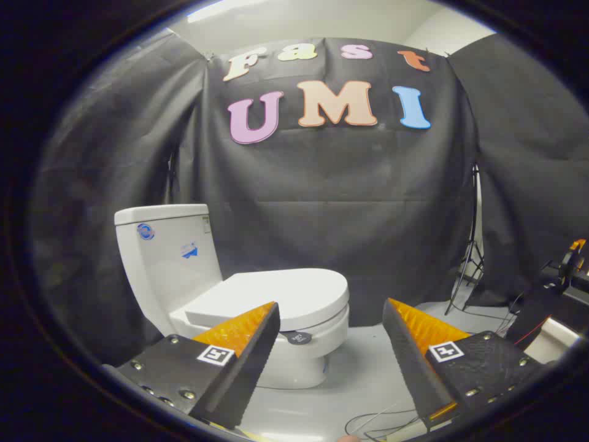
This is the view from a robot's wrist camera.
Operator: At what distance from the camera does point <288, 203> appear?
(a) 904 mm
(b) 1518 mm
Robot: a
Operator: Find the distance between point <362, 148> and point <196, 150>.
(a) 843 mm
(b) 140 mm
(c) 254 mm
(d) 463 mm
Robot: a
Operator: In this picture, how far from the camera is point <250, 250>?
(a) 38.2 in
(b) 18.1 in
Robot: a
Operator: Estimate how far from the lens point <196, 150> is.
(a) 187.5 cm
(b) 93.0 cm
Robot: b
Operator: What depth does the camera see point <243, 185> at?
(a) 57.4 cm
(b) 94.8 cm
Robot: b
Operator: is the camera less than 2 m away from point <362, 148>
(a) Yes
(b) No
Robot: a
